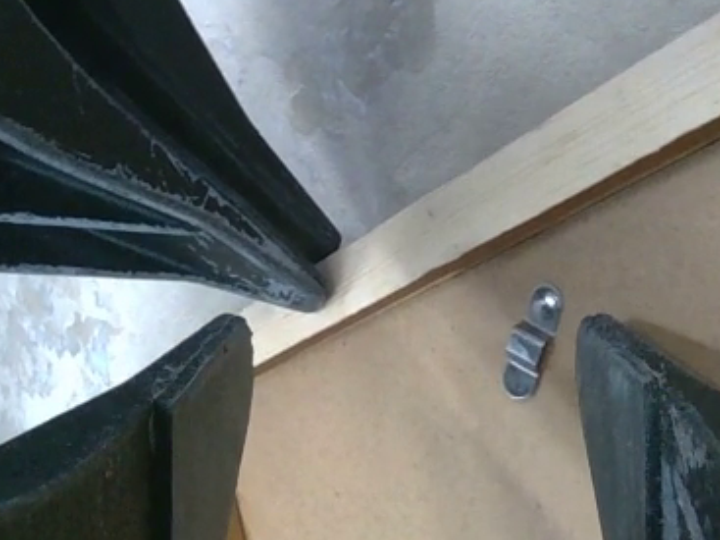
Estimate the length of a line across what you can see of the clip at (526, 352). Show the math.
Actual size ≈ 2.3 cm
Opposite edges: (511, 395), (550, 285)
Size in pixels = √((550 - 511)² + (395 - 285)²) = 117 px
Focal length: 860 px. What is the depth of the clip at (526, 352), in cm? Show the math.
Depth = focal length · actual size / size in pixels = 860 · 2.3 / 117 = 16.9 cm
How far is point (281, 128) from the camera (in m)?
0.237
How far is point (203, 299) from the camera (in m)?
0.267
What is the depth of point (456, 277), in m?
0.178
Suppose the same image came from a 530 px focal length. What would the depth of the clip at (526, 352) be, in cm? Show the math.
Depth = focal length · actual size / size in pixels = 530 · 2.3 / 117 = 10.4 cm
